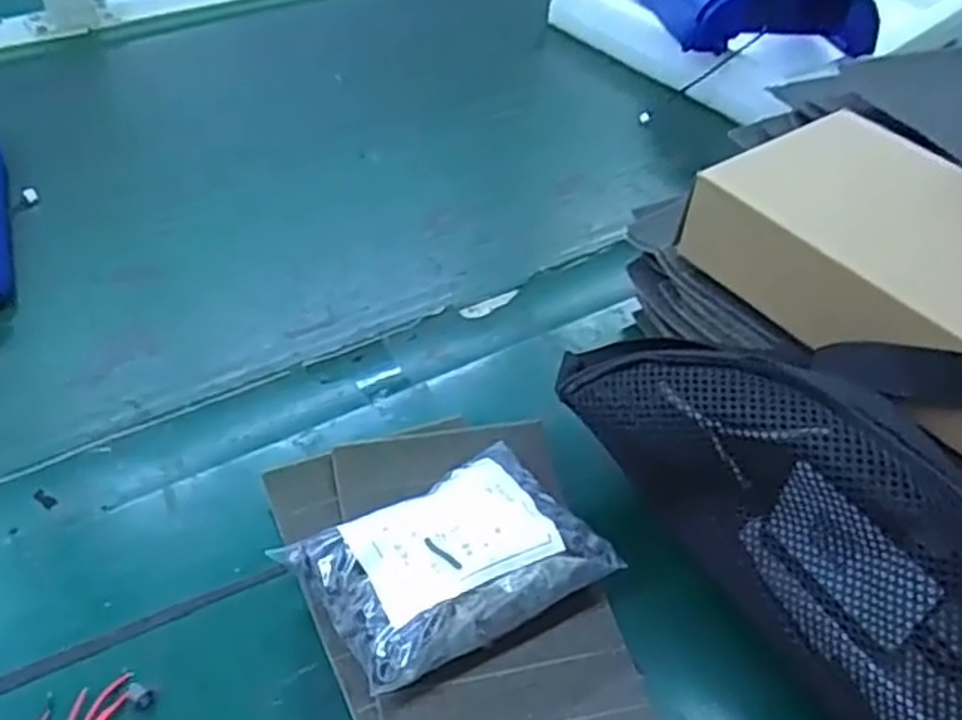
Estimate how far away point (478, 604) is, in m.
0.381
